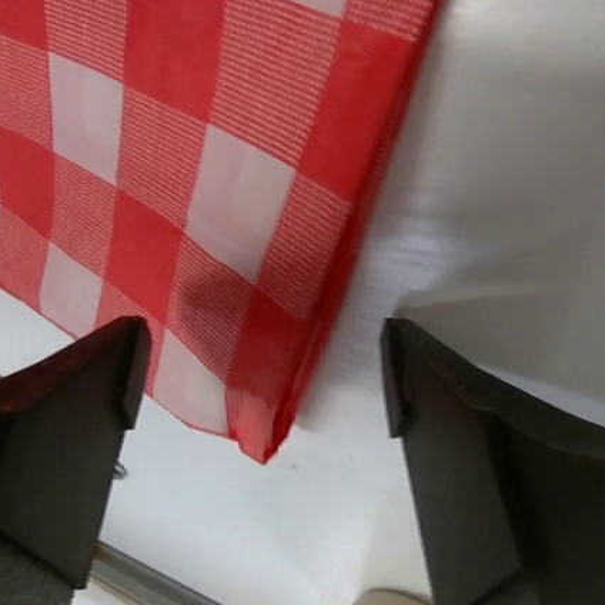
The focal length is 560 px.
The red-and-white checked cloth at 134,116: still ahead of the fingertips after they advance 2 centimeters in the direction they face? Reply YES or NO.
YES
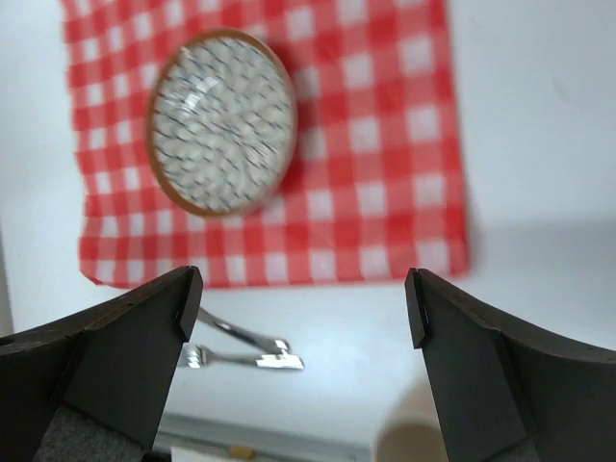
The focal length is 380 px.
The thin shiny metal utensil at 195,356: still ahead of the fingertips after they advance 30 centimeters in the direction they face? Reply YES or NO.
NO
